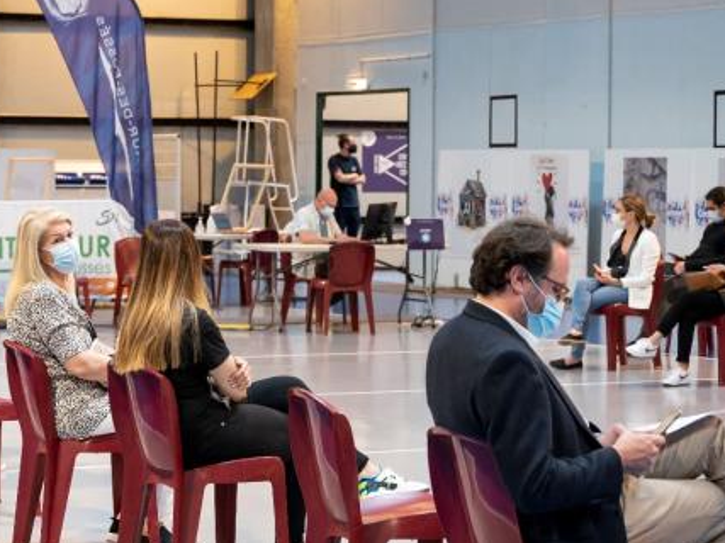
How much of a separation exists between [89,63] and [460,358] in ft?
38.0

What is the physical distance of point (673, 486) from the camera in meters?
4.35

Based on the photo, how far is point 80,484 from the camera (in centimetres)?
800

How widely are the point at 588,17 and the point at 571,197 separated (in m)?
1.78

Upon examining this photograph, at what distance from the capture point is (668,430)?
4.33 meters

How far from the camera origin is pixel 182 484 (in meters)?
5.77

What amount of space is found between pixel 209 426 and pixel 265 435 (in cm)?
17

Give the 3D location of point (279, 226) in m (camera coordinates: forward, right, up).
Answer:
(23.13, -1.00, 0.54)

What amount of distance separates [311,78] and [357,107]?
2.97 feet

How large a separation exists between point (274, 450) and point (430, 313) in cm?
1149

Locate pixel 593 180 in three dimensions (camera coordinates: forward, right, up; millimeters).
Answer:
(18596, 2195, 867)

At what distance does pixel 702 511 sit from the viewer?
4.35m

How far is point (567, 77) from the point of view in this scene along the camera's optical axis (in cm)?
1904

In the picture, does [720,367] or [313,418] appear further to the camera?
[720,367]

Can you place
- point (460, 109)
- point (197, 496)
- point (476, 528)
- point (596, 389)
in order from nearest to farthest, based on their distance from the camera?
point (476, 528), point (197, 496), point (596, 389), point (460, 109)

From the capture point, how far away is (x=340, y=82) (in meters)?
22.9

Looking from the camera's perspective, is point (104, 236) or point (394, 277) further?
point (394, 277)

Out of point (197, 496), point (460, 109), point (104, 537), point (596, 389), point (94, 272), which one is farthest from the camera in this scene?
point (460, 109)

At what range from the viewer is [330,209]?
17647mm

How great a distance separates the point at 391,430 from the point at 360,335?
20.2 feet

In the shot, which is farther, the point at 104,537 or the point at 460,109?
the point at 460,109

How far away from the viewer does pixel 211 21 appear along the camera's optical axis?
2403 centimetres

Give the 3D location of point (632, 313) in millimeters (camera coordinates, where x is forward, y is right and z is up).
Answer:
(12973, 1786, -276)
